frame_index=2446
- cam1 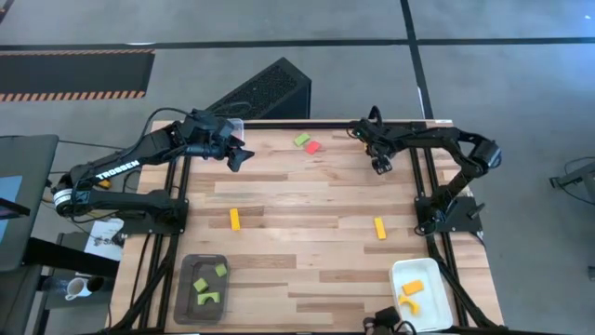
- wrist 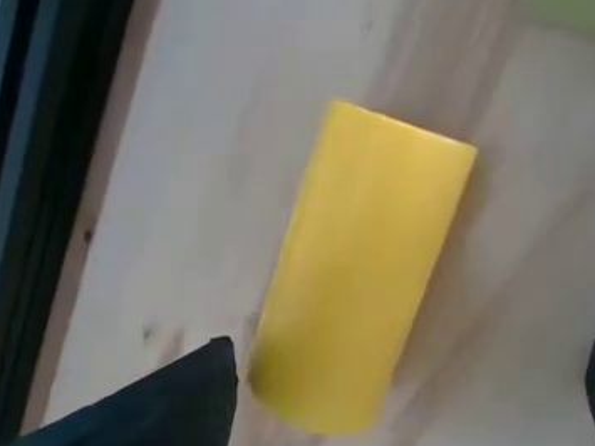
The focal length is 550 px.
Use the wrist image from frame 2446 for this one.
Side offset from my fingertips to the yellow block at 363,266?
0.4 inches to the left or so.

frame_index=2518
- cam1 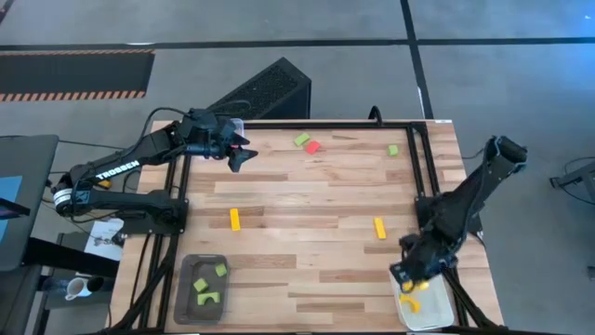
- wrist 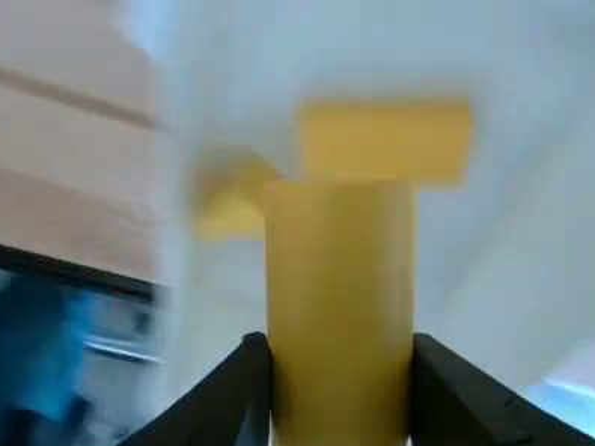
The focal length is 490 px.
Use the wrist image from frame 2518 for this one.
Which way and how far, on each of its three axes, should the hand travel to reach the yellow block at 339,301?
0.0 inches to the right, 0.8 inches up and 0.6 inches back from the fingertips.

